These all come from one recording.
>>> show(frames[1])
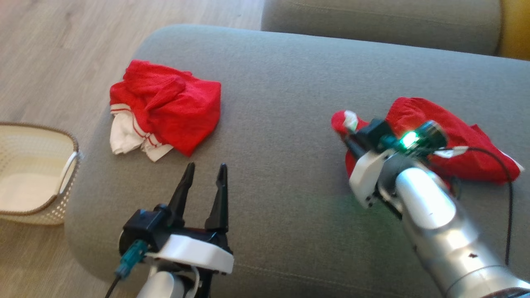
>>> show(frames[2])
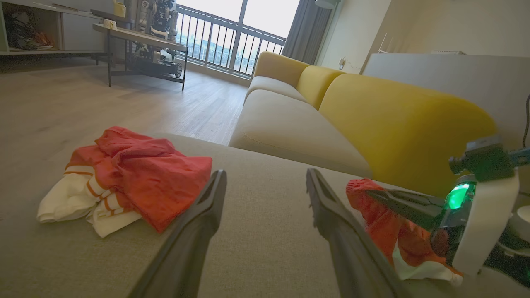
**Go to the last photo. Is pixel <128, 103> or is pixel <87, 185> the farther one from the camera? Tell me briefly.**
Pixel <128, 103>.

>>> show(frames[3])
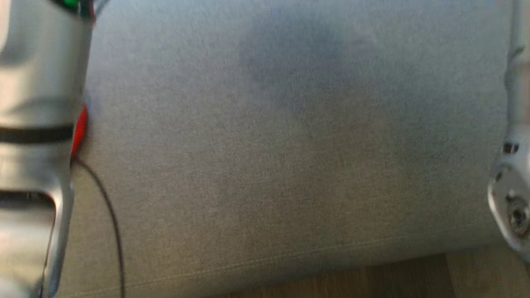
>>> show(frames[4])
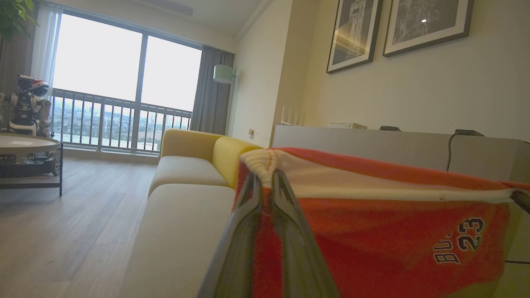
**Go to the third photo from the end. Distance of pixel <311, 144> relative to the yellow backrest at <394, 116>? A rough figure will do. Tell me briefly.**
Around 382 millimeters, point to point.

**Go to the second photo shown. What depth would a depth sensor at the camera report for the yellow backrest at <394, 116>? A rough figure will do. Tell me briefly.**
Depth: 834 millimeters.

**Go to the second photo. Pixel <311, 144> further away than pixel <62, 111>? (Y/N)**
N

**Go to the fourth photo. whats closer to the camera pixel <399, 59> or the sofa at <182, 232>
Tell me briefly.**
Should be the sofa at <182, 232>.

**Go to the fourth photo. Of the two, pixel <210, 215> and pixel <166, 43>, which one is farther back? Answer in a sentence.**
I'd go with pixel <166, 43>.

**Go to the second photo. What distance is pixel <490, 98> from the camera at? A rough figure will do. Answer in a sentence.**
Pixel <490, 98> sits about 752 millimeters away.

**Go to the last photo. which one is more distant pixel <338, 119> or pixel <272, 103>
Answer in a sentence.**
Pixel <272, 103> is further away.

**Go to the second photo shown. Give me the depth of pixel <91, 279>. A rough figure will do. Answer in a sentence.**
The depth is 189 millimeters.

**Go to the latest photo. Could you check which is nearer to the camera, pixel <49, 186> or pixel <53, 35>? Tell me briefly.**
Going with pixel <49, 186>.

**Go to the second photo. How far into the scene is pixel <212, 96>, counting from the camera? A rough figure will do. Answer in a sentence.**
The camera is 2438 millimeters from pixel <212, 96>.

